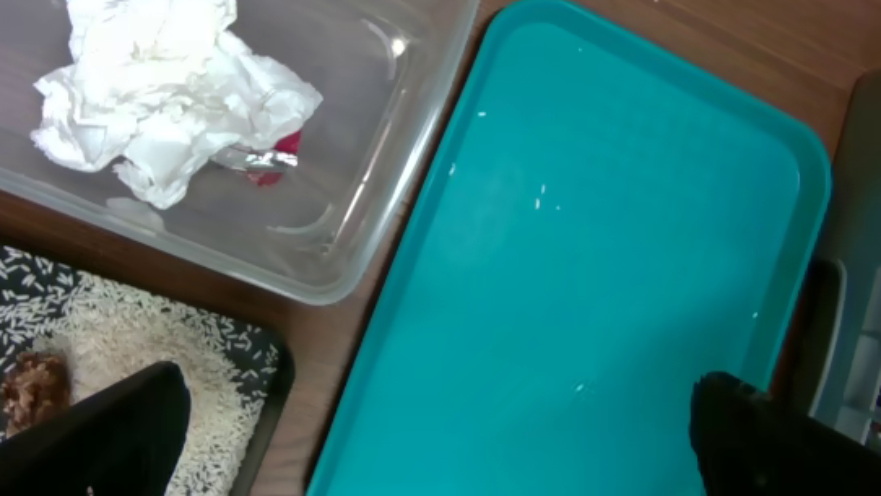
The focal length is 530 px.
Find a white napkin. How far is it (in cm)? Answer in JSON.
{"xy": [168, 95], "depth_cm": 27.2}
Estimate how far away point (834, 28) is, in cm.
43.7
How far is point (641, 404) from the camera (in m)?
0.39
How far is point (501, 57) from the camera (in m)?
0.37
